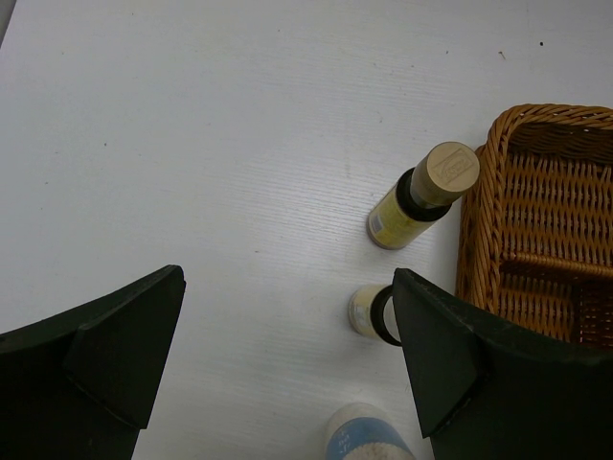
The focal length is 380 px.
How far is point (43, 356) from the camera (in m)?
0.07
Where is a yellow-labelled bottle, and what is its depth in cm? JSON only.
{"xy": [422, 195], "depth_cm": 20.9}
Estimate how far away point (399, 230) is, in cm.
26.9
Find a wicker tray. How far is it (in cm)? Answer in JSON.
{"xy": [534, 258], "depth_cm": 26.8}
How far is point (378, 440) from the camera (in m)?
0.23
